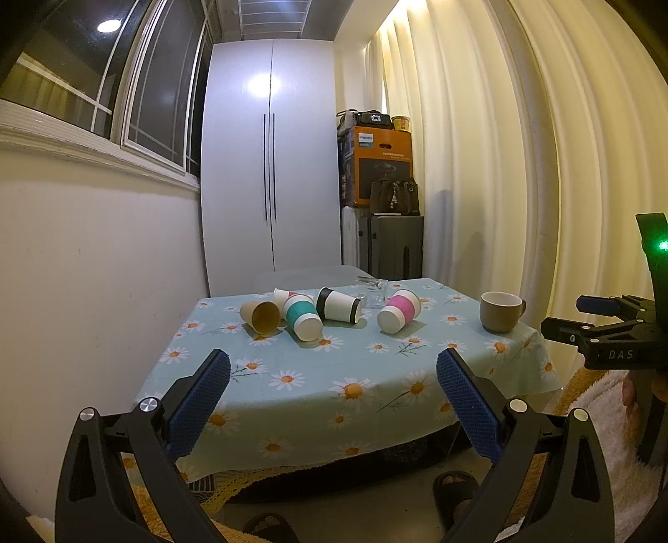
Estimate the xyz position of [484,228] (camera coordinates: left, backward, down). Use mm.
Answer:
(-752, -1126, -258)

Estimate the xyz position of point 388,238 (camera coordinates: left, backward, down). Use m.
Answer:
(-0.303, -1.459, -0.240)

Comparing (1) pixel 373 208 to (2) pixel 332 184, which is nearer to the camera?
(1) pixel 373 208

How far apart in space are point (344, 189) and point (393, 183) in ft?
1.513

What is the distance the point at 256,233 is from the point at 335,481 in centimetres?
160.6

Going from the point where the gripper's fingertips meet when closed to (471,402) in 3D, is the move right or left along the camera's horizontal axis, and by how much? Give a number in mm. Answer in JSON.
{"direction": "right", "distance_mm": 50}

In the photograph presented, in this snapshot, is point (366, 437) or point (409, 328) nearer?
point (366, 437)

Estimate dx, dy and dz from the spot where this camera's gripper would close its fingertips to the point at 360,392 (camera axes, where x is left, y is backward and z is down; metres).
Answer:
(-0.037, -0.220, 0.130)

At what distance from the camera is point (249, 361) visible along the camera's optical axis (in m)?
0.425

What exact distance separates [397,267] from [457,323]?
0.981 meters

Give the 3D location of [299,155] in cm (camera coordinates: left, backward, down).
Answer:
(26.0, -168.7, -89.3)

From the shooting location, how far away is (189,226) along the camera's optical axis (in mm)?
1452

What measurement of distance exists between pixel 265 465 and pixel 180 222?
139.0cm

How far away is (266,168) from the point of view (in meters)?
1.656

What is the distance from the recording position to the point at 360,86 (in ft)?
5.824

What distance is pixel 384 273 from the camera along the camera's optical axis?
1.505 metres

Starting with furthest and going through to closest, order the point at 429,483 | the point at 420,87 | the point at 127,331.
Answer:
the point at 420,87 > the point at 127,331 > the point at 429,483

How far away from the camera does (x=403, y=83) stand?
1472mm

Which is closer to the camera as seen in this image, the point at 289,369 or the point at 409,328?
the point at 289,369

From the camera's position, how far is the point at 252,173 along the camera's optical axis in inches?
64.66

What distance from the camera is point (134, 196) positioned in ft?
2.404

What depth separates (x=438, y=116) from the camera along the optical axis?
1205 millimetres

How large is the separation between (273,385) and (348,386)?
114 millimetres

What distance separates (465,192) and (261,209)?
4.312 feet

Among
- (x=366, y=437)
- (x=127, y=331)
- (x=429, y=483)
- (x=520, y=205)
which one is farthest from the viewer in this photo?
(x=520, y=205)

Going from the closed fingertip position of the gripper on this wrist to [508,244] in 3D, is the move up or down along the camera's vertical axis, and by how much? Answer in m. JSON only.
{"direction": "up", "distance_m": 0.191}

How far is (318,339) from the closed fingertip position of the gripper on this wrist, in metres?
0.385
